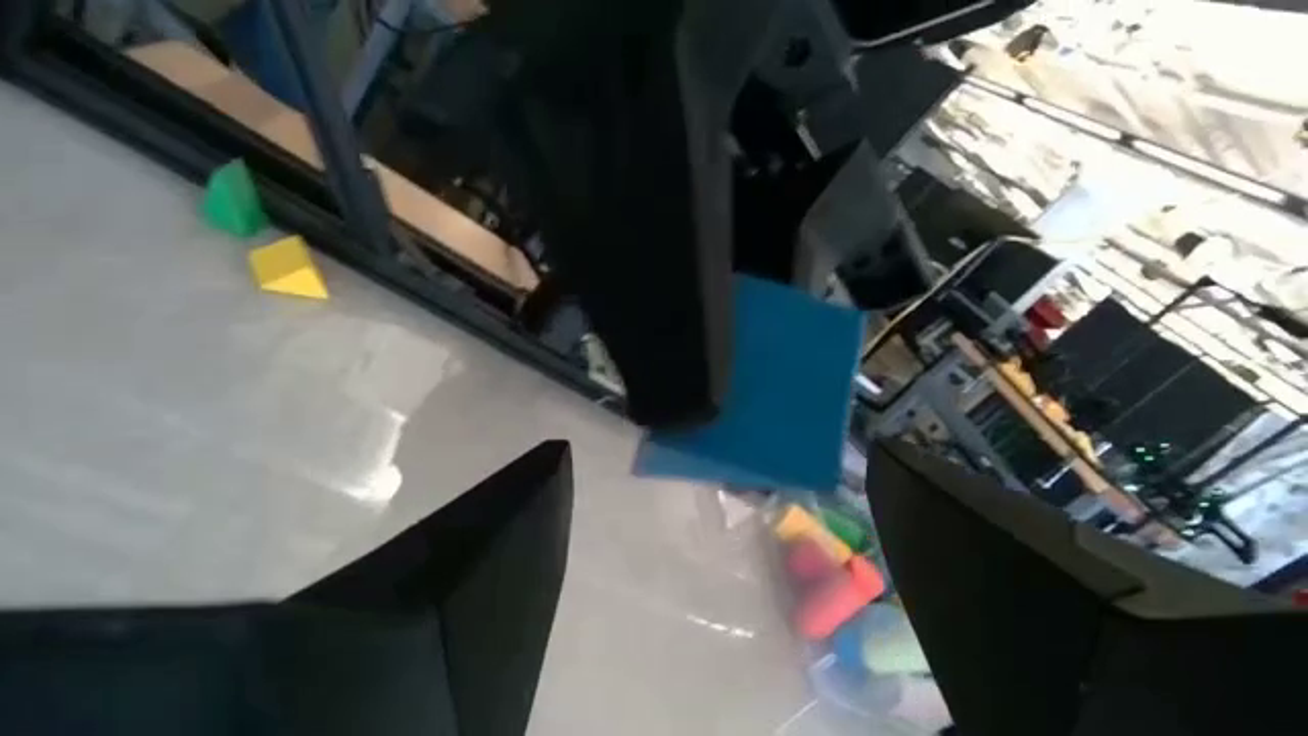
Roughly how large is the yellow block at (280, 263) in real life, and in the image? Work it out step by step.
Physical size ~ 3.4 cm
Edge pixels: (272, 243), (295, 295)
Size in the image = sqrt((295 - 272)**2 + (295 - 243)**2) = 57 px
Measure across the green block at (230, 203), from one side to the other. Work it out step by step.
Physical size ~ 3.2 cm
Edge pixels: (205, 216), (257, 190)
Size in the image = sqrt((257 - 205)**2 + (216 - 190)**2) = 58 px
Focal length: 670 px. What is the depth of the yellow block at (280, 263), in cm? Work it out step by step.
Distance from the camera = focal length * physical size / size in the image = 670 * 3.4 / 57 = 40.0 cm
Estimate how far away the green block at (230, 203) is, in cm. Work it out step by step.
Distance from the camera = focal length * physical size / size in the image = 670 * 3.2 / 58 = 37.0 cm
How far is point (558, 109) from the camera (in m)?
0.11
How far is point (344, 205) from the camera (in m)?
0.42
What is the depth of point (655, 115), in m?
0.10
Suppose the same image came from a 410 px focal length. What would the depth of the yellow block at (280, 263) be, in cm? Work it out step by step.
Distance from the camera = focal length * physical size / size in the image = 410 * 3.4 / 57 = 24.5 cm
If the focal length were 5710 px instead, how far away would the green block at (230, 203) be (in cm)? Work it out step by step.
Distance from the camera = focal length * physical size / size in the image = 5710 * 3.2 / 58 = 315.0 cm
